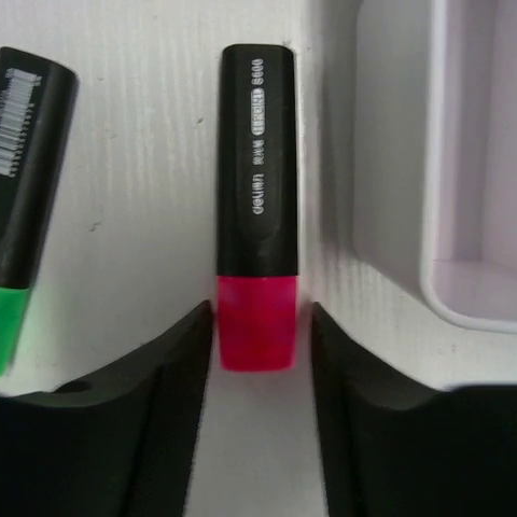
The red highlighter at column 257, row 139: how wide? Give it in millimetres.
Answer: 25
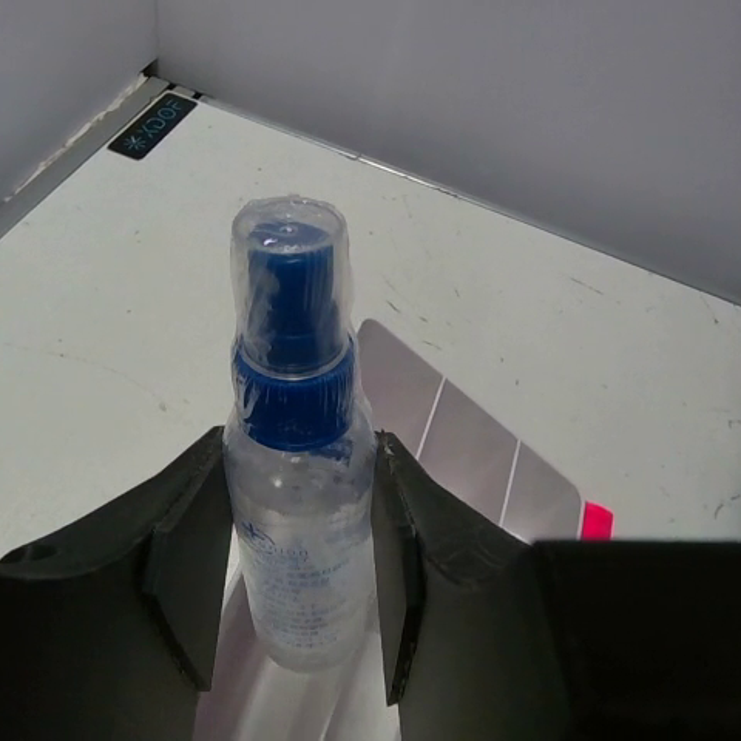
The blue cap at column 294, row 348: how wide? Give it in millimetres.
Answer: 19
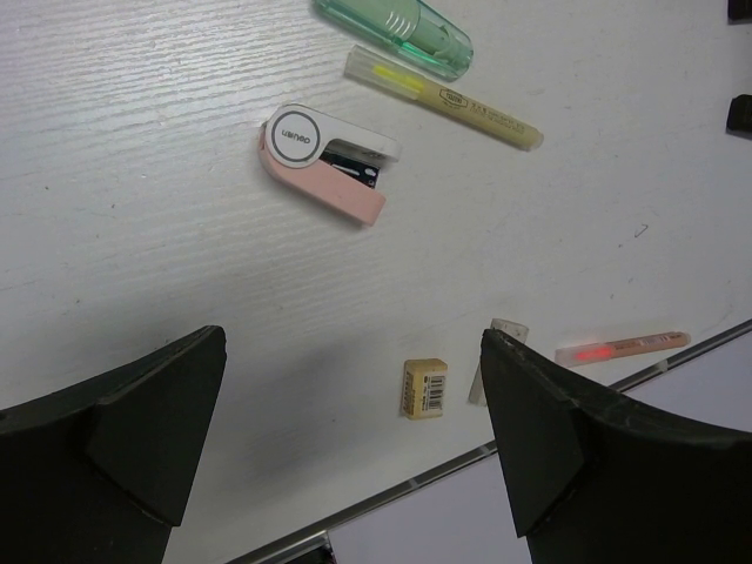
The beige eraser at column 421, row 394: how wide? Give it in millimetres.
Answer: 23
